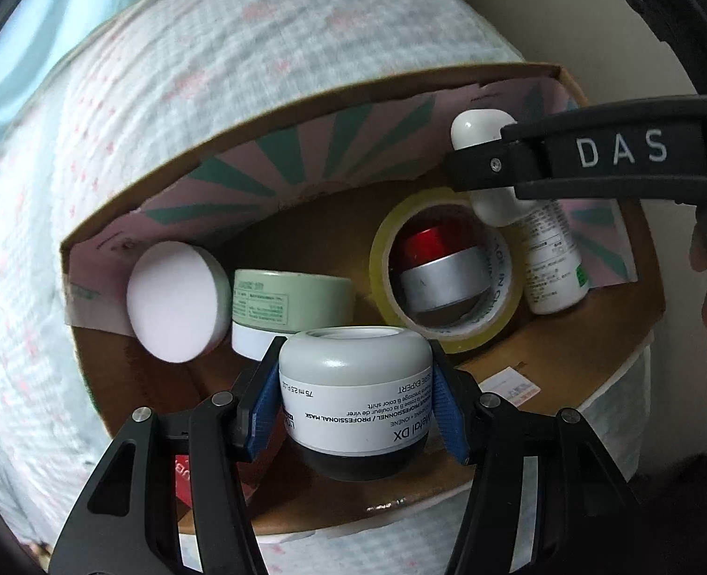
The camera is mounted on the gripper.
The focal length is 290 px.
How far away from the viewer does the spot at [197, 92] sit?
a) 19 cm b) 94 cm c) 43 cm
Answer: a) 19 cm
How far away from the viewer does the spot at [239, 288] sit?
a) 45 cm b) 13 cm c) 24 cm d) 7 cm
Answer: b) 13 cm
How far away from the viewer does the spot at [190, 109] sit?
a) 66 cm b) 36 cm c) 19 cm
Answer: c) 19 cm
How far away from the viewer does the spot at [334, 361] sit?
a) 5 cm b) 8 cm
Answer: b) 8 cm
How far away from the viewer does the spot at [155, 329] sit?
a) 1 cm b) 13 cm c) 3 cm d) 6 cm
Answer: b) 13 cm
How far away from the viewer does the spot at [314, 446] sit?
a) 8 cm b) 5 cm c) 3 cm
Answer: a) 8 cm
